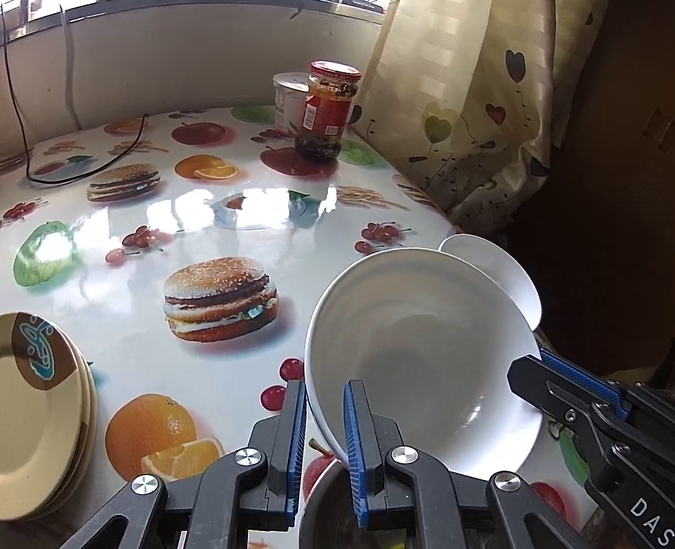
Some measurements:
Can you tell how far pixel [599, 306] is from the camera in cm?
The estimated depth of pixel [599, 306] from the camera is 75.4 cm.
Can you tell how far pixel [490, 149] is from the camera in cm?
The estimated depth of pixel [490, 149] from the camera is 59.6 cm.
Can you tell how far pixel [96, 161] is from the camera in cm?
The estimated depth of pixel [96, 161] from the camera is 35.1 cm.
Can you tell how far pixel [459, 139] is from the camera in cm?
The estimated depth of pixel [459, 139] from the camera is 55.8 cm.
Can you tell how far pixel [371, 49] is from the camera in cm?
The estimated depth of pixel [371, 49] from the camera is 58.5 cm.
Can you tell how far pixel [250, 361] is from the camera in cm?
The estimated depth of pixel [250, 361] from the camera is 22.9 cm.
